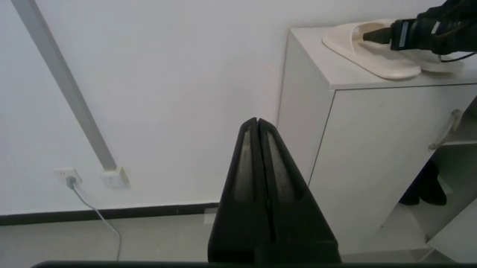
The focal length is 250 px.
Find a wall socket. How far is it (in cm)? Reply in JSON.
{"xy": [63, 172], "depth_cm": 71.3}
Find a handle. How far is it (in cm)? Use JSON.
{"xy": [456, 114], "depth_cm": 36.1}
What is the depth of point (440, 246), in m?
0.66
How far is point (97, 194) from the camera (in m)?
0.79
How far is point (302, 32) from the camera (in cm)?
47.3
